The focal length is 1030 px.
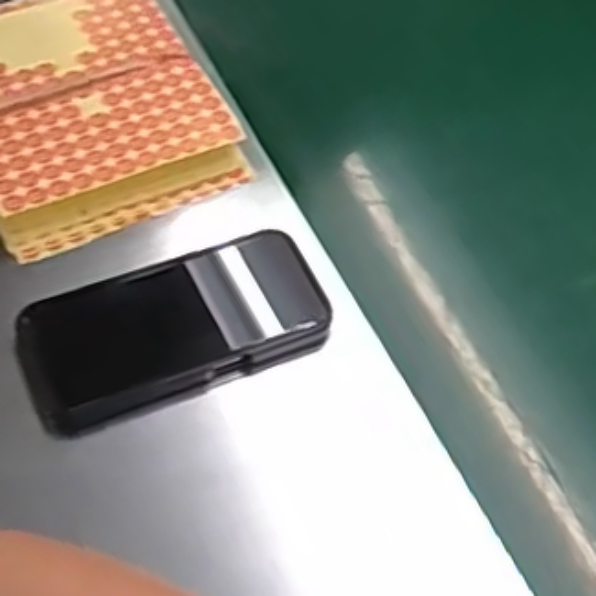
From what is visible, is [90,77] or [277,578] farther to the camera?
[90,77]

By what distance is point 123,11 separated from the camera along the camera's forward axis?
2.295 feet

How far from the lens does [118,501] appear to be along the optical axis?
0.53 meters

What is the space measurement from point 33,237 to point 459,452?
28.4 centimetres

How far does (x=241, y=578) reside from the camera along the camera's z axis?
1.802 feet

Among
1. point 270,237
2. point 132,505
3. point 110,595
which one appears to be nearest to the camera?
point 110,595

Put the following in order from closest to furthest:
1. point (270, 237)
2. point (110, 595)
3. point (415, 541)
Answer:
point (110, 595) < point (270, 237) < point (415, 541)

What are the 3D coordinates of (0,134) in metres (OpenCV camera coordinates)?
(-0.179, -0.099, 0.633)

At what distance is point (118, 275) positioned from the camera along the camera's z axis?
1.985ft

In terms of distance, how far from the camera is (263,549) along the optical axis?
546mm

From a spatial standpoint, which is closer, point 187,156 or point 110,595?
point 110,595

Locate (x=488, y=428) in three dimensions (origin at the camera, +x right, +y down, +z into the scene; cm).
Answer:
(11.2, 7.7, 59.8)

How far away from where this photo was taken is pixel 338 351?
67.8 cm

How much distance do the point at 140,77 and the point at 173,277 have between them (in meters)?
0.15

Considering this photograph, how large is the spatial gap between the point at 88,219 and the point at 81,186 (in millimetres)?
21

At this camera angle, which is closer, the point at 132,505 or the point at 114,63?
the point at 132,505

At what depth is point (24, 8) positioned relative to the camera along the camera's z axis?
70.4cm

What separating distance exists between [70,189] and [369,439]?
25.9 cm

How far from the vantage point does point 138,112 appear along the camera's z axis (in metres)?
0.66

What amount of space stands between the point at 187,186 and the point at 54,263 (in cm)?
9.3

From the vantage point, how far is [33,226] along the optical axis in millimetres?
620

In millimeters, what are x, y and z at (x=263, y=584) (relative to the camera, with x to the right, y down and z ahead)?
(-19, 153, 551)

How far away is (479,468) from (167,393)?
0.19 meters
